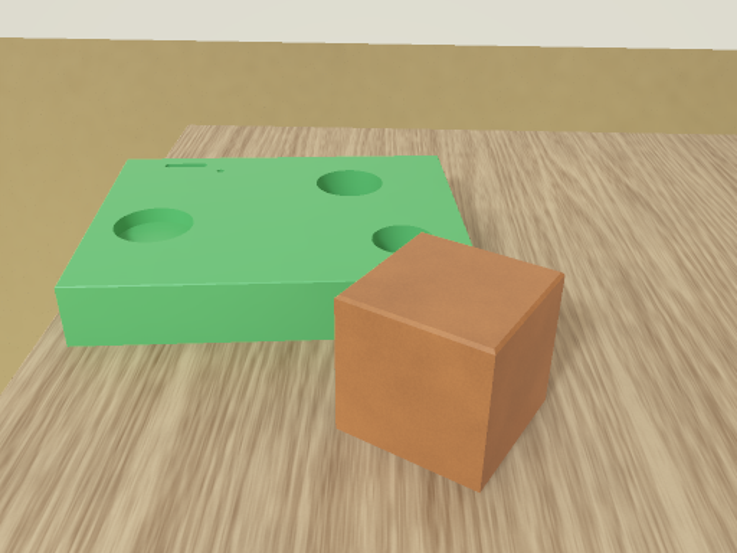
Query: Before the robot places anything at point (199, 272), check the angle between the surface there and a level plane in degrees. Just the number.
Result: 0
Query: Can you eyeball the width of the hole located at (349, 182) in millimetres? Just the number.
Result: 35
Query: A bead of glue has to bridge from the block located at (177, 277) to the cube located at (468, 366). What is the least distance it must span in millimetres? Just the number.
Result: 12
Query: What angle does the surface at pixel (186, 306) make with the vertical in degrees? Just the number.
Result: 0
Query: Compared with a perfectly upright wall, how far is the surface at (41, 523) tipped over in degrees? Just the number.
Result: 90
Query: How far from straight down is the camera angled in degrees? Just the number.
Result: 60
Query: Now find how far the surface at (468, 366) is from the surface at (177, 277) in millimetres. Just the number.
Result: 142
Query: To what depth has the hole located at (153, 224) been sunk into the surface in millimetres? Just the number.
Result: 7
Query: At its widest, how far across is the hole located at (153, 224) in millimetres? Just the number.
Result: 37
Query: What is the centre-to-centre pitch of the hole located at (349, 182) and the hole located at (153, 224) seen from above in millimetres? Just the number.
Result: 106
